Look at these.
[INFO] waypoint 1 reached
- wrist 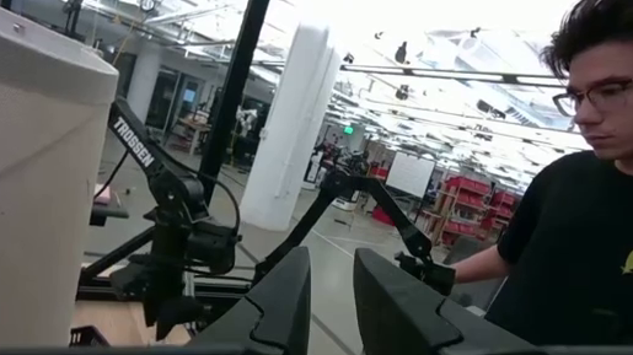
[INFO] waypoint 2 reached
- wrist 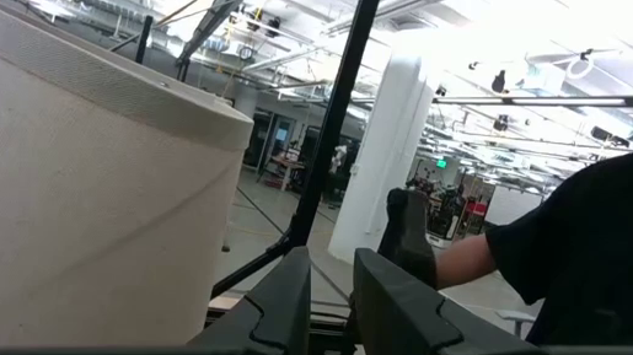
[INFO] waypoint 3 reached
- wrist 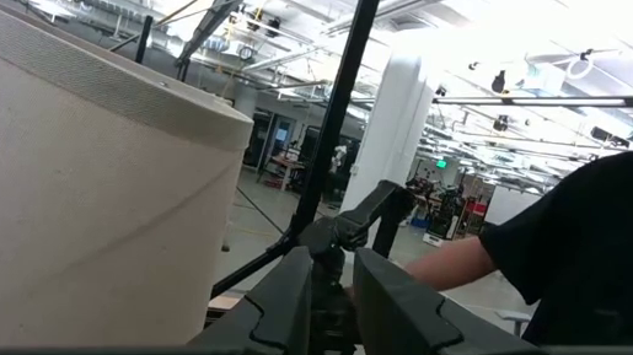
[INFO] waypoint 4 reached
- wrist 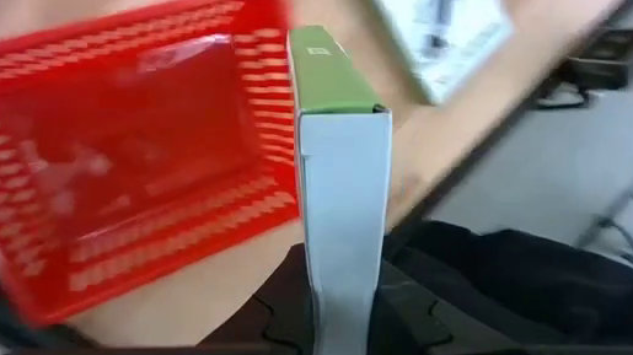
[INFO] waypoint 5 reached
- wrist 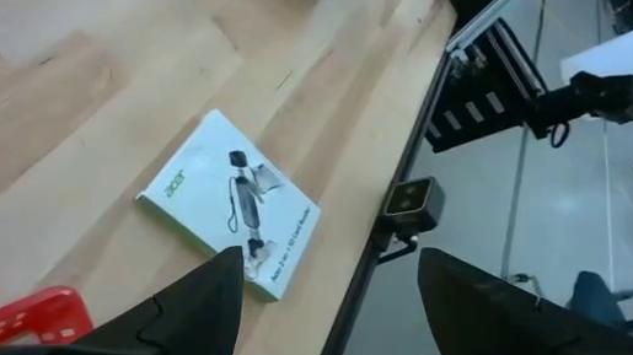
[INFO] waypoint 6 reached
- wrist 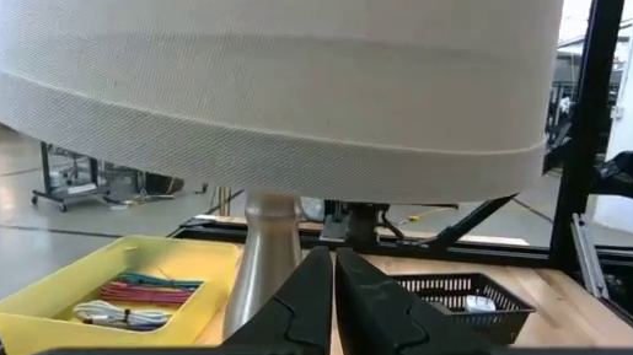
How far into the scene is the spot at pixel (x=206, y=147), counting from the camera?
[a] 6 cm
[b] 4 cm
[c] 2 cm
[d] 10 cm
[d] 10 cm
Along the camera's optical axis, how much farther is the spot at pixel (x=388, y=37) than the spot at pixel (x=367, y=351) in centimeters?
3 cm
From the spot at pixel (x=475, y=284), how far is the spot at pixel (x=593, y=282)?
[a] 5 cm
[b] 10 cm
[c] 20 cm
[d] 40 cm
[c] 20 cm
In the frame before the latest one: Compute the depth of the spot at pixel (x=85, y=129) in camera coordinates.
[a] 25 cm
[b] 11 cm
[a] 25 cm
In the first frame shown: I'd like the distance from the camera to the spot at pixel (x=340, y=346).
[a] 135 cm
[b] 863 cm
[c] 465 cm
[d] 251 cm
[d] 251 cm
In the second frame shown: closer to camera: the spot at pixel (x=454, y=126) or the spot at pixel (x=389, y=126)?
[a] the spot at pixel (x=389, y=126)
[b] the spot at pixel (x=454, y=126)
[a] the spot at pixel (x=389, y=126)
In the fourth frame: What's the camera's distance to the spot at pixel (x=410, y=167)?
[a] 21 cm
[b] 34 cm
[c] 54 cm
[b] 34 cm
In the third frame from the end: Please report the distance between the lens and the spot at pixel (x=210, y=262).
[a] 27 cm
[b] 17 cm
[a] 27 cm
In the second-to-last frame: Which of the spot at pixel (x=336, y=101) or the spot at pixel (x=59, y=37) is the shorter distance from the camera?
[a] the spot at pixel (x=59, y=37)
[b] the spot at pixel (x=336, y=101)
[a] the spot at pixel (x=59, y=37)
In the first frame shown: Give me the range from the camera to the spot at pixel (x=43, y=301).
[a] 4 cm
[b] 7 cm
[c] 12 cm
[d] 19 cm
[d] 19 cm
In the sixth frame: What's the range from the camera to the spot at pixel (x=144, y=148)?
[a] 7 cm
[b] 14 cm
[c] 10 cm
[c] 10 cm
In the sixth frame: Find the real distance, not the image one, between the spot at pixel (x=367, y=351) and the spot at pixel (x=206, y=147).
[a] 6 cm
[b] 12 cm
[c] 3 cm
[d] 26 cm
[a] 6 cm
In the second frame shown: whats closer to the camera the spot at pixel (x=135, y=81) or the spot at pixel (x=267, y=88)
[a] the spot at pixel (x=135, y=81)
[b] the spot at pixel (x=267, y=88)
[a] the spot at pixel (x=135, y=81)
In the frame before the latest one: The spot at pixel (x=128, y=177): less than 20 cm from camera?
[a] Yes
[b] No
[b] No
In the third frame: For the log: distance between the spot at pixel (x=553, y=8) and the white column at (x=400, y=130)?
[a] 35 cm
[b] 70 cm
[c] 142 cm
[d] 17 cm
[c] 142 cm
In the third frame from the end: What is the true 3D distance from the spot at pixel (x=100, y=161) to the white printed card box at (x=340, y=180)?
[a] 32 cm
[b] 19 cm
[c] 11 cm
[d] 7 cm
[b] 19 cm
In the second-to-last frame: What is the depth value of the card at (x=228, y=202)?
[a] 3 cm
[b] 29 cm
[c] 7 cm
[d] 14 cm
[b] 29 cm
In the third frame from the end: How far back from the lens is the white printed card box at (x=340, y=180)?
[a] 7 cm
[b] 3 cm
[a] 7 cm
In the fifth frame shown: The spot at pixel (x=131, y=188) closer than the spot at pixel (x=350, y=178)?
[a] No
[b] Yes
[b] Yes
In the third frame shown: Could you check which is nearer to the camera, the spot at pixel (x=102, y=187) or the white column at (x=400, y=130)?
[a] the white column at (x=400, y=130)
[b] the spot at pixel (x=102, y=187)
[b] the spot at pixel (x=102, y=187)
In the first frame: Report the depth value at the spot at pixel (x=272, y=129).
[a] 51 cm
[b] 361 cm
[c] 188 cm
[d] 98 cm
[b] 361 cm
